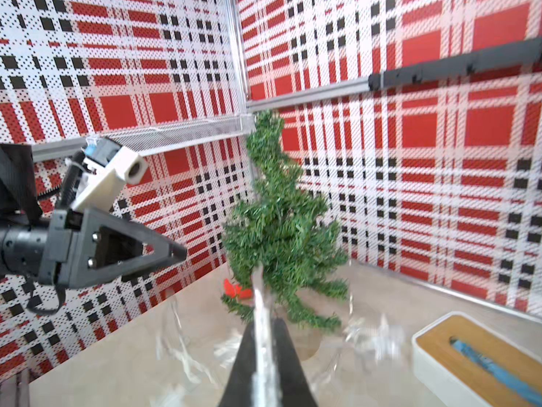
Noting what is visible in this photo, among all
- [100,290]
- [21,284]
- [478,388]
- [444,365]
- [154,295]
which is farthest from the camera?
[154,295]

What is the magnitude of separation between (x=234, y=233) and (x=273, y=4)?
639mm

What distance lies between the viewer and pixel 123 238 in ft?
0.81

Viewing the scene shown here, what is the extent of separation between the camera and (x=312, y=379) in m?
0.43

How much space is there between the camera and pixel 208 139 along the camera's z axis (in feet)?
2.29

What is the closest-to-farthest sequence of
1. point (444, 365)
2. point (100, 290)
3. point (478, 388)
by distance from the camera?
point (478, 388)
point (444, 365)
point (100, 290)

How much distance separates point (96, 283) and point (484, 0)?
672 millimetres

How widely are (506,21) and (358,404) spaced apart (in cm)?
62.2

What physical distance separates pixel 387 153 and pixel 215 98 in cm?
53.7

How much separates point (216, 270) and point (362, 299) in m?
0.44

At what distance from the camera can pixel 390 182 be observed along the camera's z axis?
63.6 cm

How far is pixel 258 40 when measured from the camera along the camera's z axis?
29.65 inches

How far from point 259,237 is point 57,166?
49.1 cm

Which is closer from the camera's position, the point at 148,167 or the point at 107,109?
the point at 107,109

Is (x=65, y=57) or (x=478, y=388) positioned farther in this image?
(x=65, y=57)

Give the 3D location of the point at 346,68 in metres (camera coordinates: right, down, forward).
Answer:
(0.184, -0.308, 0.605)

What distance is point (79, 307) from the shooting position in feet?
1.92

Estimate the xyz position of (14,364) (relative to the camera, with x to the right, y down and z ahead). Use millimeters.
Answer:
(-555, 323, 512)

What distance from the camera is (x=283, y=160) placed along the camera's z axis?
1.291ft

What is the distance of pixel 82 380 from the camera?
486 millimetres

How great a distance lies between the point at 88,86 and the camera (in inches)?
21.49

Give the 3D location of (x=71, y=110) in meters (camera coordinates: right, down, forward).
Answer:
(-0.446, -0.192, 0.529)

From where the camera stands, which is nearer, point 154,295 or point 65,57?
point 65,57
